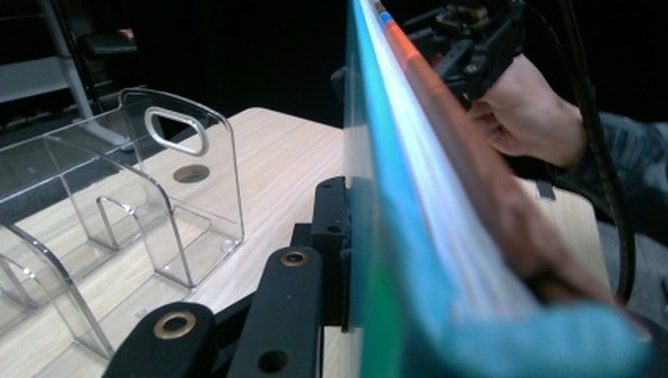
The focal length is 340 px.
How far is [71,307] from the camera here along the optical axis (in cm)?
23.0

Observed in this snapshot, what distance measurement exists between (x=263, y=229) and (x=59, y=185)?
0.199m

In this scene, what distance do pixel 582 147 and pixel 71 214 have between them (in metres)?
0.526

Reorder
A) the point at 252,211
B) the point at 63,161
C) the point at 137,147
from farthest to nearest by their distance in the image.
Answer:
the point at 252,211, the point at 137,147, the point at 63,161

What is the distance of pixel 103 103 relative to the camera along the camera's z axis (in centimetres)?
216.3

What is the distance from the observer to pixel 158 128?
350 millimetres

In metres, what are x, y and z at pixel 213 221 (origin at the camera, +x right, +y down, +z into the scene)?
(-0.130, 0.035, 0.367)

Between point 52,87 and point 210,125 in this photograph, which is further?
point 52,87

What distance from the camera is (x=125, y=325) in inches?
11.21

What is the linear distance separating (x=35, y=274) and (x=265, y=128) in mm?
414

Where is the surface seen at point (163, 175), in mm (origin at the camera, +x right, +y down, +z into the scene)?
(-185, -15, 368)

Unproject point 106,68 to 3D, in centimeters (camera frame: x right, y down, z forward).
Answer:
(-146.5, -77.6, 218.1)

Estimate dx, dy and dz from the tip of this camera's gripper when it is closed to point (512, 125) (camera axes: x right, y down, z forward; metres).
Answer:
(0.137, -0.060, 0.166)

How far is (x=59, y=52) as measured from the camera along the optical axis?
5.302 feet

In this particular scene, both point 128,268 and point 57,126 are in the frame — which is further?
point 57,126

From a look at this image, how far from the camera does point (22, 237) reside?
0.652ft

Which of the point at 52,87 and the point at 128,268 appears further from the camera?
the point at 52,87

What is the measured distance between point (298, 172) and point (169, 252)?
0.748 feet

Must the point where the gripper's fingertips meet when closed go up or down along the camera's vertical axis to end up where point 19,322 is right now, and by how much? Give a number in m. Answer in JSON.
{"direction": "down", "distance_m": 0.103}

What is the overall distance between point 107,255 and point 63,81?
193.2 centimetres

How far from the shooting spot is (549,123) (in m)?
0.277

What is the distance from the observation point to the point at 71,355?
26.4 centimetres

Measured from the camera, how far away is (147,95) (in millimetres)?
329

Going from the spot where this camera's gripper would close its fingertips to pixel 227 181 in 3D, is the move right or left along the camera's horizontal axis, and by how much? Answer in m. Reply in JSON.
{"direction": "left", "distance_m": 0.115}

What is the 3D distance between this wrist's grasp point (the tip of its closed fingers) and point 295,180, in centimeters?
37.0

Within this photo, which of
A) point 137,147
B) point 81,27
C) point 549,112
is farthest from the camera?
point 81,27

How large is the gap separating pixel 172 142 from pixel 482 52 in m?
0.296
